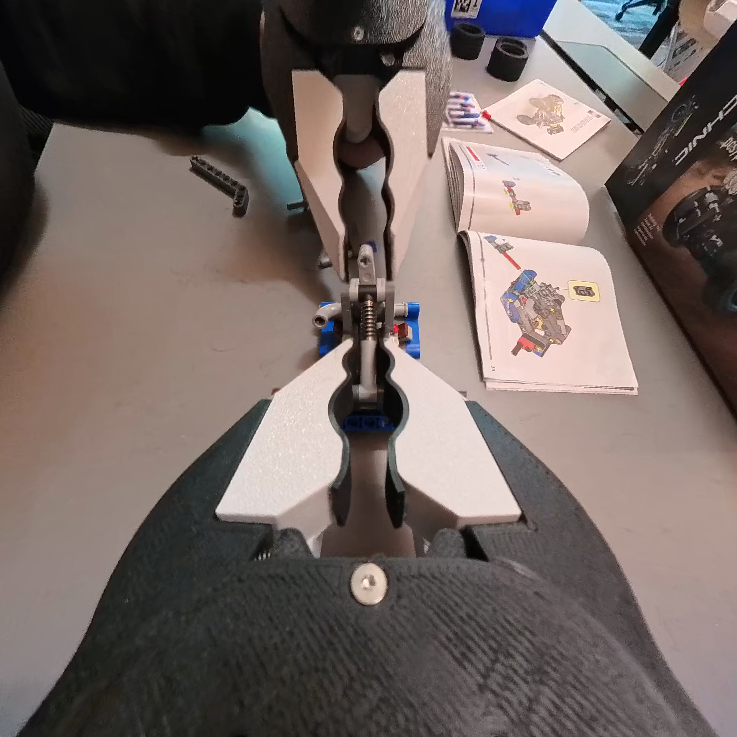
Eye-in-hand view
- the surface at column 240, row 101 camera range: 9.4 in
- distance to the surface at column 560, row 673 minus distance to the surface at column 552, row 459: -5.2 in
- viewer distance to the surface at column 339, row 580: 2.0 in
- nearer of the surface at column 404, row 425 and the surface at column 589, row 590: the surface at column 589, row 590
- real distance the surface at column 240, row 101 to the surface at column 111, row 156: 4.2 in
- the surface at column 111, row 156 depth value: 9.2 in
